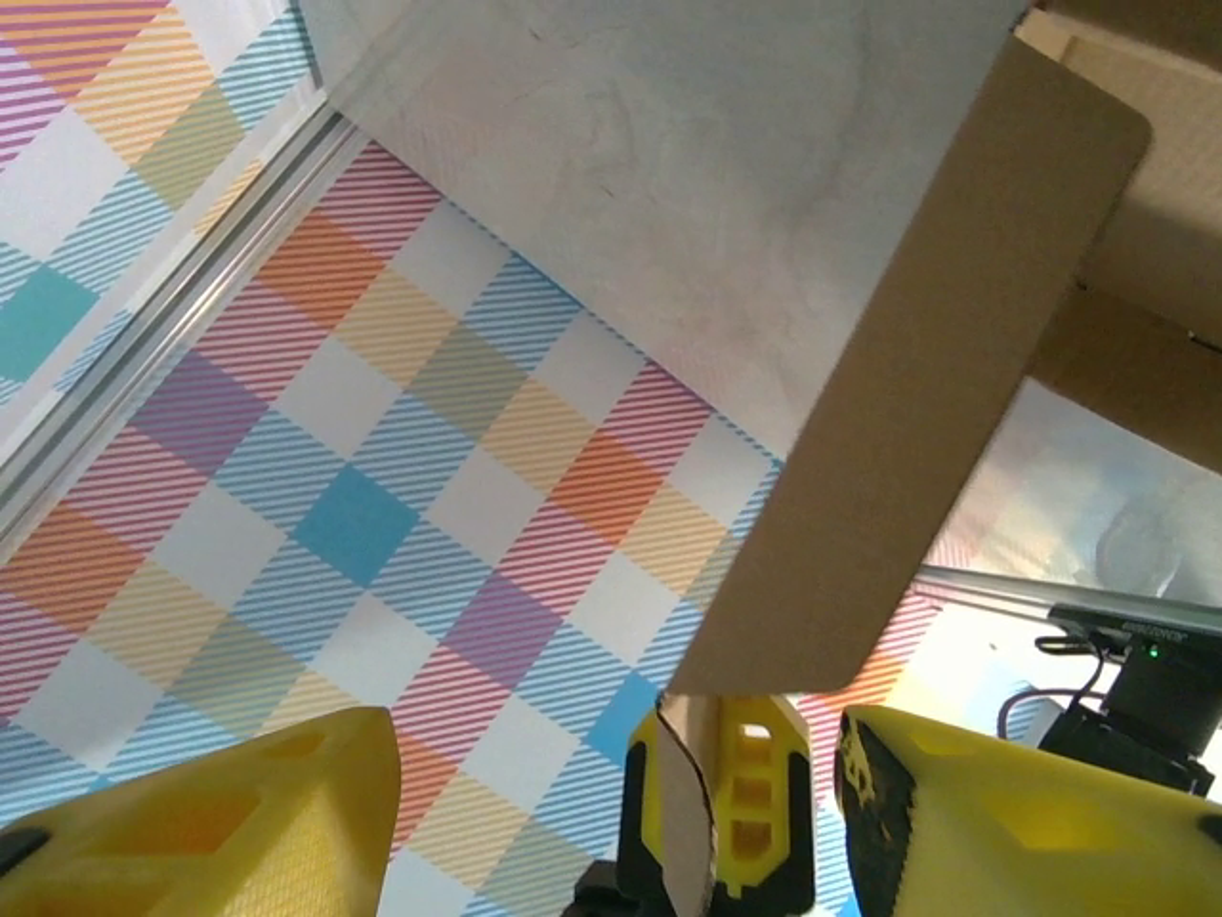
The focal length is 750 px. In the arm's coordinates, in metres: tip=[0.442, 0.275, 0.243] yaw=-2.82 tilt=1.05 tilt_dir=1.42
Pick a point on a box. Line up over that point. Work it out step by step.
Box: pixel (1054, 258)
Going straight down, the gripper lands at: (1147, 10)
Gap right in the picture ≈ 0.014 m, ignoring height (the point only appears left of the landing spot because of the viewpoint)
Gap up in the picture ≈ -0.016 m
Picture right, in the arm's axes = (cos(yaw), sin(yaw)) = (cos(-2.82), sin(-2.82)) = (-0.949, -0.316)
Picture up, in the arm's axes = (-sin(yaw), cos(yaw)) = (0.316, -0.949)
Move = gap right · picture right + gap up · picture up = 0.014 · (-0.949, -0.316) + (-0.016) · (0.316, -0.949) = (-0.018, 0.011) m
Goal = tip + move = (0.442, 0.275) + (-0.018, 0.011) = (0.424, 0.286) m
Length of the move = √((-0.018)² + 0.011²) = 0.021 m
Lined up before the move (within 0.02 m)? 0.021 ≥ 0.02, so no
